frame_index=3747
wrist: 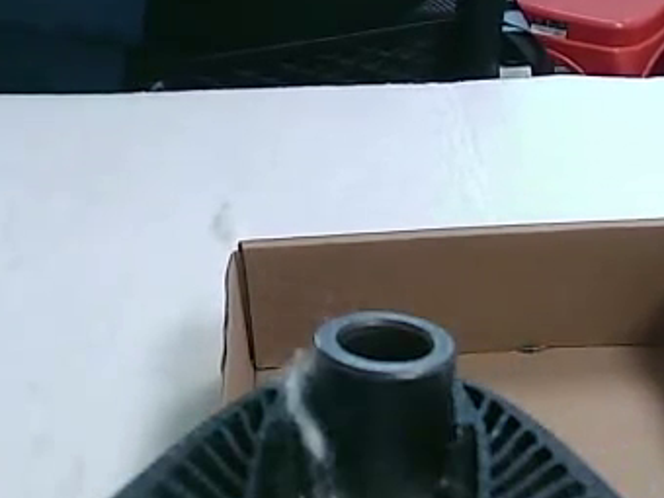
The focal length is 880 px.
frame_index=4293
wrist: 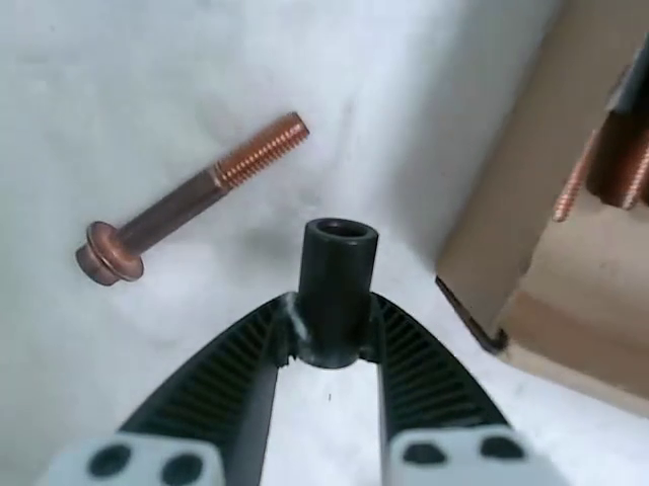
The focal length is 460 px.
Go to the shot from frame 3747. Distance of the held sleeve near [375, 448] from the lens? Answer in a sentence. Along the camera's viewing axis, the held sleeve near [375, 448] is 11.7 centimeters out.
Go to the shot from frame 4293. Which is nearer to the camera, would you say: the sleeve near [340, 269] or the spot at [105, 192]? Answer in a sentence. Between the sleeve near [340, 269] and the spot at [105, 192], the one that comes first in depth is the sleeve near [340, 269].
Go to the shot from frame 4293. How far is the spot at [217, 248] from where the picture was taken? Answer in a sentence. From the lens, the spot at [217, 248] is about 13.9 centimeters away.
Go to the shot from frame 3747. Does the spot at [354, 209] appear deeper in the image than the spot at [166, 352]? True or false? True
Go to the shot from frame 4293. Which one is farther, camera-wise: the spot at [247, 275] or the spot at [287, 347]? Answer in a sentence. Of the spot at [247, 275] and the spot at [287, 347], the more distant from the viewpoint is the spot at [247, 275].
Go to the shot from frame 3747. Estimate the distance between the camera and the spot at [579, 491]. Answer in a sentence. The spot at [579, 491] appears at a camera distance of 10.2 centimeters.
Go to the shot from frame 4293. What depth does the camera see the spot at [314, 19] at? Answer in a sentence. The camera is separated from the spot at [314, 19] by 12.6 centimeters.
